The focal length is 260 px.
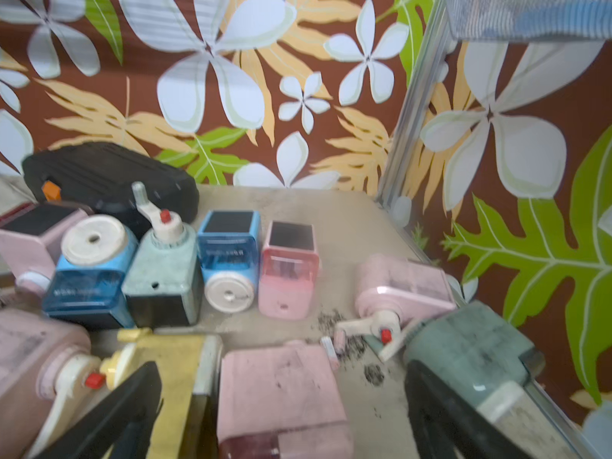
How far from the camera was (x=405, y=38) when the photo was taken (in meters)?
0.461

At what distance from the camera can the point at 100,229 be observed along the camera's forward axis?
0.694ft

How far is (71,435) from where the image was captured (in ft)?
0.186

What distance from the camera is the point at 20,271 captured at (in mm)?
216

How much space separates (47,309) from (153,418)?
172 mm

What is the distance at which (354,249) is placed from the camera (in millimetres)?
387

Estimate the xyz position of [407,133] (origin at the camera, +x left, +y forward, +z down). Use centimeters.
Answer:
(-19.2, 51.4, -17.1)

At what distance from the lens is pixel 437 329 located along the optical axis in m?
0.221

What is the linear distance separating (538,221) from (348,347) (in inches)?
10.12

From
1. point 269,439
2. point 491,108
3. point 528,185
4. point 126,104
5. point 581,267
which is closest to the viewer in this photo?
point 269,439

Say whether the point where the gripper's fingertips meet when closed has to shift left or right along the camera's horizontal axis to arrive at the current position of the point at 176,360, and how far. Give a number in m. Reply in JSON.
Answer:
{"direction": "left", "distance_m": 0.081}

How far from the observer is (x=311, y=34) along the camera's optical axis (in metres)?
0.426

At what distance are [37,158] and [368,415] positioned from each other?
1.679 feet

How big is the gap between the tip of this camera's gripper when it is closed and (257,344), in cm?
15.9

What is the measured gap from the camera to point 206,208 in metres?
0.420

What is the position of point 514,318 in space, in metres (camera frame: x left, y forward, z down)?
(-0.256, 0.345, 0.102)

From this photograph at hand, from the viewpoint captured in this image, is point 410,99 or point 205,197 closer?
point 205,197

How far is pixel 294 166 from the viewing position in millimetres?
534

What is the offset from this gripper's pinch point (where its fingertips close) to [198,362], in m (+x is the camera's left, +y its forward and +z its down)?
(0.066, 0.077, 0.035)

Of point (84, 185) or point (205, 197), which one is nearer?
point (84, 185)

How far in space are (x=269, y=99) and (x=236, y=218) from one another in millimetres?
298

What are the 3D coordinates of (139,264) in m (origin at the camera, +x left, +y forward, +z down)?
(0.147, 0.213, 0.029)

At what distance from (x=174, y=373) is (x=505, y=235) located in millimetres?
398

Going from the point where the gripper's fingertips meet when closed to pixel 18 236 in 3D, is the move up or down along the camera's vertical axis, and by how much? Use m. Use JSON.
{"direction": "up", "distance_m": 0.045}

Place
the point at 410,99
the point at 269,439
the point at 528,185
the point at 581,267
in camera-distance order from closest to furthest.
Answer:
the point at 269,439 → the point at 581,267 → the point at 528,185 → the point at 410,99

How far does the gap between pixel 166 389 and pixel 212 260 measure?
0.337 ft

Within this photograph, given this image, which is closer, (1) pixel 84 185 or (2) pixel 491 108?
(1) pixel 84 185
